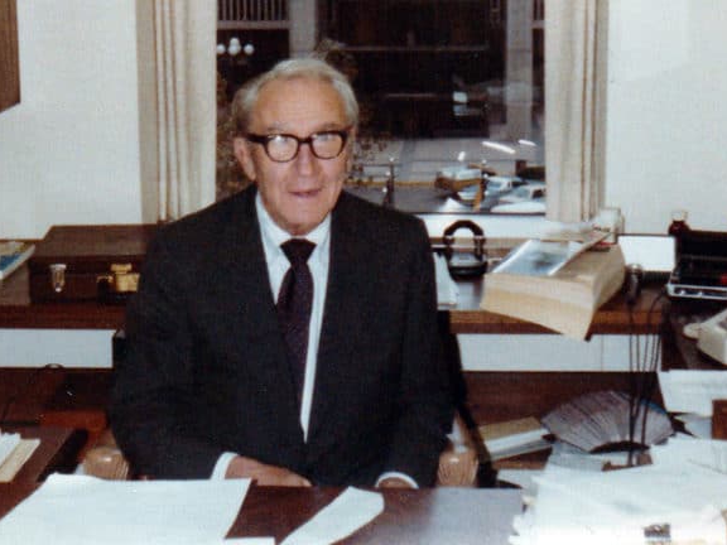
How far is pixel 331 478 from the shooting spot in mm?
2179

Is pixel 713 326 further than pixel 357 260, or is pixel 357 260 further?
pixel 713 326

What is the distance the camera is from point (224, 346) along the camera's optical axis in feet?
7.08

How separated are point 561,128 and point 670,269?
596mm

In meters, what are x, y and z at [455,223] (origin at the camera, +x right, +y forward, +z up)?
(0.25, 3.32, 0.13)

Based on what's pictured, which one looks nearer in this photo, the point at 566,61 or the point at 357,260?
the point at 357,260

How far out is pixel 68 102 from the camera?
3.58 m

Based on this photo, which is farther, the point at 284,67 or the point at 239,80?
the point at 239,80

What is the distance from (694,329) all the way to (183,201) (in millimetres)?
1568

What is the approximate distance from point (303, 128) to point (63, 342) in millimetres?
1944

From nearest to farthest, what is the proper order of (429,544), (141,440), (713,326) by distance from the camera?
(429,544) < (141,440) < (713,326)

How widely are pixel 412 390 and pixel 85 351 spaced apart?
1.83 meters

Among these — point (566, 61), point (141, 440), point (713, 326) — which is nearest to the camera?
point (141, 440)

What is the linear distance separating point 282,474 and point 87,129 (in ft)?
6.28

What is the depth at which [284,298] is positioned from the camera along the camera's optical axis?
220cm

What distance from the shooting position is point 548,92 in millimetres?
3555

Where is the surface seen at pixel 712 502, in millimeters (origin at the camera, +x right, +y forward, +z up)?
(439, 1537, -290)

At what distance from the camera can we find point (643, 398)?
10.4 ft

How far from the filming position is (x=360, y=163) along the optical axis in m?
3.90

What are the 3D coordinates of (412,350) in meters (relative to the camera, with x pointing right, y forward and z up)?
(0.09, 2.25, -0.14)

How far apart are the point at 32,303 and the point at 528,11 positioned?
173 centimetres

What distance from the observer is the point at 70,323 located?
3022 mm

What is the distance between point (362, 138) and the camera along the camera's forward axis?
3893 millimetres
